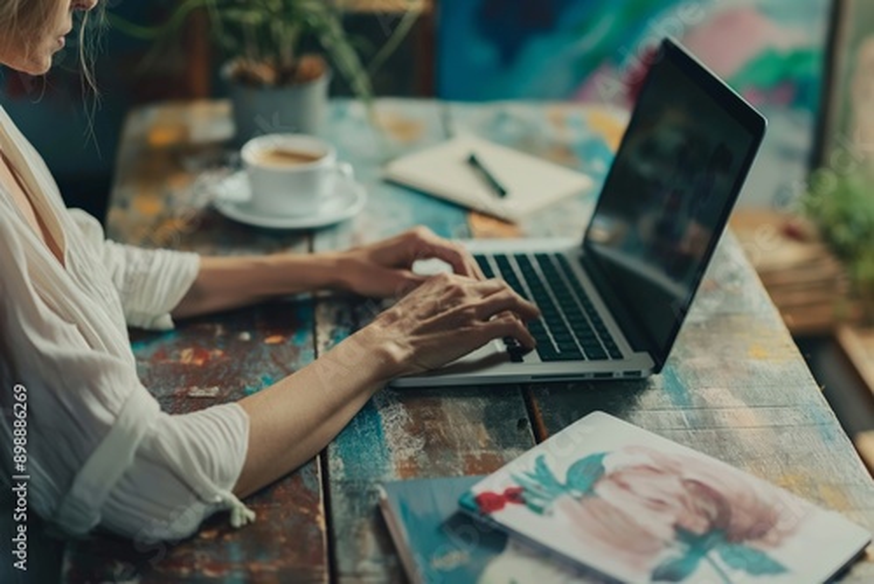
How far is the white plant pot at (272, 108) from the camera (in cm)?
196.9
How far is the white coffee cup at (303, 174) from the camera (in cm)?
177.9
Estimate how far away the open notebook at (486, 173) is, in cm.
191.5
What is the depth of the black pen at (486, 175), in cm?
190.8
